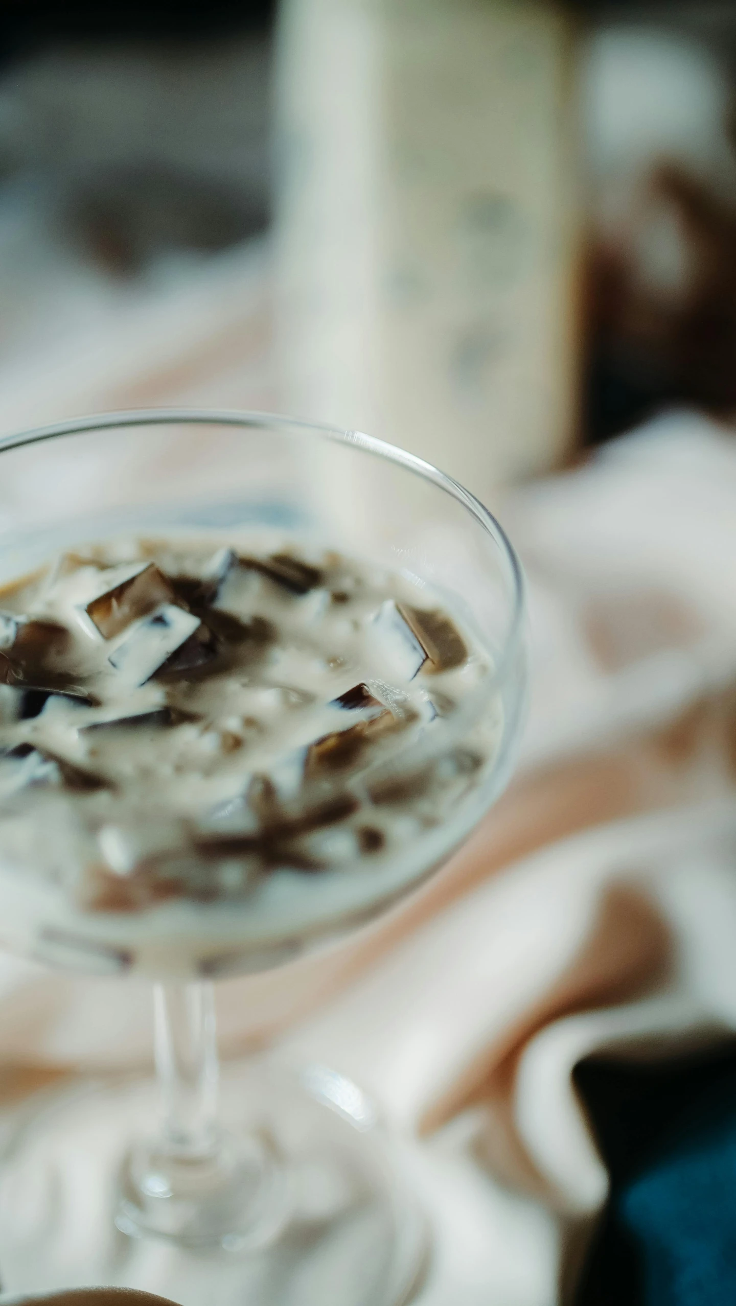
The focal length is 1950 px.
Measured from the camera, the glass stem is 29.5 cm away.
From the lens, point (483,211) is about 38.3 cm away.
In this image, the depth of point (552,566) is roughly 40.1 cm.
